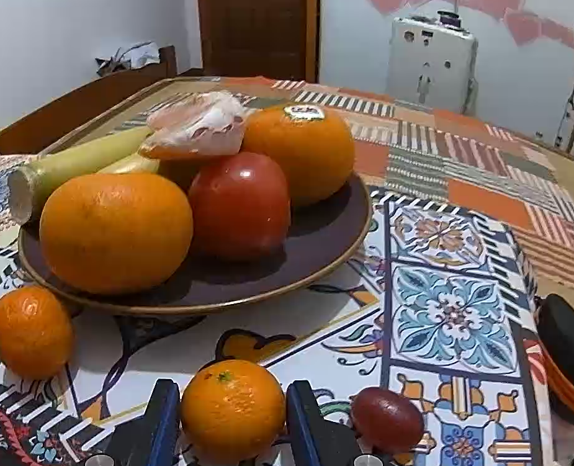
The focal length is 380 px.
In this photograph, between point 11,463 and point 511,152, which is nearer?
point 11,463

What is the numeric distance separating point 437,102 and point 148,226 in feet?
5.60

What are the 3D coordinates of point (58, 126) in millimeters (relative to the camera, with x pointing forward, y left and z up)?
(825, 557, 294)

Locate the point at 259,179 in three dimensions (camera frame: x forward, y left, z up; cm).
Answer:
(15.9, 1.1, 2.2)

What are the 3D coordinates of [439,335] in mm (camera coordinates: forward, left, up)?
(163, -71, -44)

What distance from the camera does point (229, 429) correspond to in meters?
0.10

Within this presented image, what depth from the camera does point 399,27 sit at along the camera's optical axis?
1.45m

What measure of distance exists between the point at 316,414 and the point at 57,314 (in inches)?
3.87

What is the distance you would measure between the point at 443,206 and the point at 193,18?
286.0 cm

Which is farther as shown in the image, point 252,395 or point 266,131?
point 266,131

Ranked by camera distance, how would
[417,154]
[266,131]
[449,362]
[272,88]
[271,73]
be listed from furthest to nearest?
1. [271,73]
2. [272,88]
3. [417,154]
4. [266,131]
5. [449,362]

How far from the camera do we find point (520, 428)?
0.399 ft

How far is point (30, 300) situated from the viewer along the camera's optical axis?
117 mm

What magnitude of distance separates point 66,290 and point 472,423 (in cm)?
17.3

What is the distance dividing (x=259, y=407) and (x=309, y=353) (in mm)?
53

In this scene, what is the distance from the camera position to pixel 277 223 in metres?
0.16

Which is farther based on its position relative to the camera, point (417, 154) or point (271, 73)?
point (271, 73)

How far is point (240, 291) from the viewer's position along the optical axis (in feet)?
0.47

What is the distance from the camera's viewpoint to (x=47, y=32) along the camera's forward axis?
1.31 m

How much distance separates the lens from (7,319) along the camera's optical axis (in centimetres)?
10.9

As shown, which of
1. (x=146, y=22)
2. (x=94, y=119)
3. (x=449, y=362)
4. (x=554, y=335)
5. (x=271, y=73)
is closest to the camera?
(x=449, y=362)

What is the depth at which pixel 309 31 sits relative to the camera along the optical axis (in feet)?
6.06

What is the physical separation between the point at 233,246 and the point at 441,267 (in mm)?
119
